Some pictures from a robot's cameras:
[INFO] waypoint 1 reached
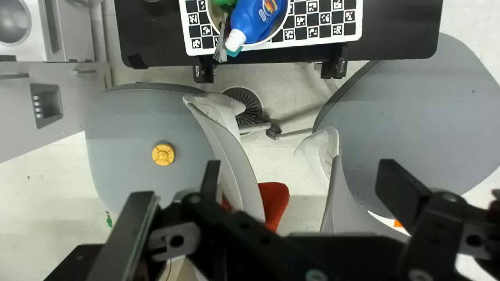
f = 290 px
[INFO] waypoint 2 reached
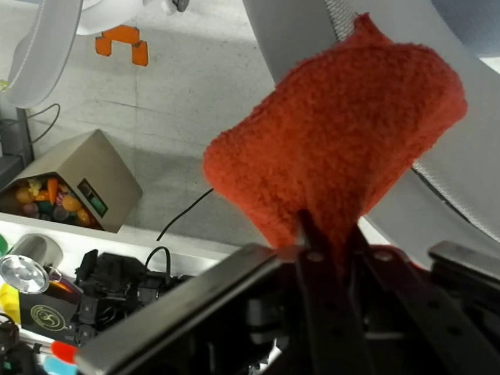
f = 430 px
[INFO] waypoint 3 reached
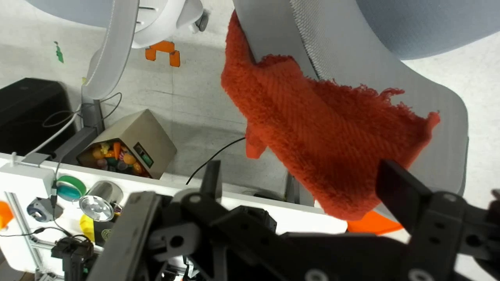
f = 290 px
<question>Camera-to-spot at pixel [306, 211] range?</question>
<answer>~0.766 meters.</answer>
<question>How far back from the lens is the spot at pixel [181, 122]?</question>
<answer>~1.411 meters.</answer>
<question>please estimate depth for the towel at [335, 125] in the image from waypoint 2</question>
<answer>~0.153 meters.</answer>
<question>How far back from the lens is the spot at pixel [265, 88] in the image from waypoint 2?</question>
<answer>~1.254 meters.</answer>
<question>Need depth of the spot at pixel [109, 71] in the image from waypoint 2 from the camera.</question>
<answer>~1.294 meters.</answer>
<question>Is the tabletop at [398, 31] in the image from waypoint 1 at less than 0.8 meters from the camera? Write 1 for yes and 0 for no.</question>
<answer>1</answer>
